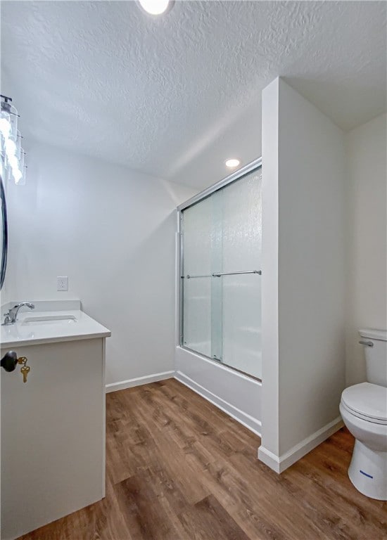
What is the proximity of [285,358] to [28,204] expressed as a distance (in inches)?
90.1

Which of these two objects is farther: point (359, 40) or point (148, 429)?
point (148, 429)

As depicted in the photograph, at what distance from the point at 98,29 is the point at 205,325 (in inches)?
90.6

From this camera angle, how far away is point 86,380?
3.85 feet

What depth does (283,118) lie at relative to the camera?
1460 millimetres

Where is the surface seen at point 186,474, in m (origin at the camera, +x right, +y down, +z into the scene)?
(-0.04, 1.14, 1.35)

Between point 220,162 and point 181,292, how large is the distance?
4.82ft

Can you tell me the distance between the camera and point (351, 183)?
6.41ft

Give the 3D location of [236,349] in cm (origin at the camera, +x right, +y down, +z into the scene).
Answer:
(39, 72, 221)

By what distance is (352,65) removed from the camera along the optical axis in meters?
1.36

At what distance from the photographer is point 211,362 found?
2.23 meters

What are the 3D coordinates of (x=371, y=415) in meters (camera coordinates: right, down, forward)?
(0.89, 0.73, 1.21)

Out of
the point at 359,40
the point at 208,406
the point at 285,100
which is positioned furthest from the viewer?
the point at 208,406

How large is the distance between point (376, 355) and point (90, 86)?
8.29 feet

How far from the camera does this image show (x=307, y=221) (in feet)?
5.27

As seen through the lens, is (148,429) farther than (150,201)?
No

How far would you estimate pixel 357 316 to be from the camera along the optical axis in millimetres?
1886

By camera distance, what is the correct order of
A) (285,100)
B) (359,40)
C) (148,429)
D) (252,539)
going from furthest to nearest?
(148,429) → (285,100) → (359,40) → (252,539)

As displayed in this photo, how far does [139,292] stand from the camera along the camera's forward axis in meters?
2.61

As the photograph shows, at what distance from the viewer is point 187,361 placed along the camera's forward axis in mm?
2572

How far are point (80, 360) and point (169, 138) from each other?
1820mm

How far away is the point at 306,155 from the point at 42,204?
2.13 m

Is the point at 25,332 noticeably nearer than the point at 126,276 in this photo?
Yes
